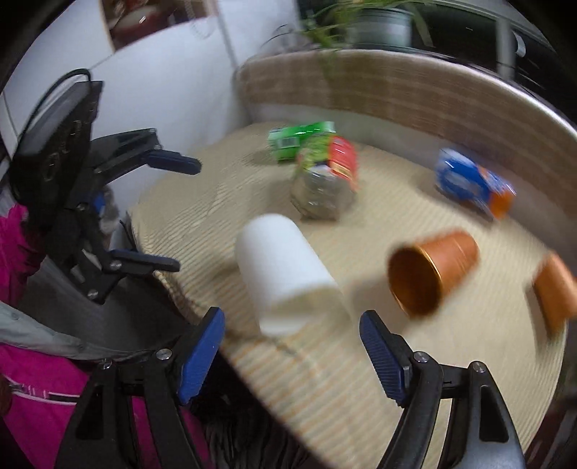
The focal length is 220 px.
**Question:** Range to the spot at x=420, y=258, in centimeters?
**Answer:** 19.7cm.

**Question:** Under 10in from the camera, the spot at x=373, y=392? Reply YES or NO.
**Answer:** YES.

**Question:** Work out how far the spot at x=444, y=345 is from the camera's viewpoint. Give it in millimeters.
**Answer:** 161mm.

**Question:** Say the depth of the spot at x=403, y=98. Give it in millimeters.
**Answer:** 274mm.

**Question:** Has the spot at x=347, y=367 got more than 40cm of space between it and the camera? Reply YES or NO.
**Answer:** NO.

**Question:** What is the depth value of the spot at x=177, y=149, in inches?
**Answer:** 21.0in.

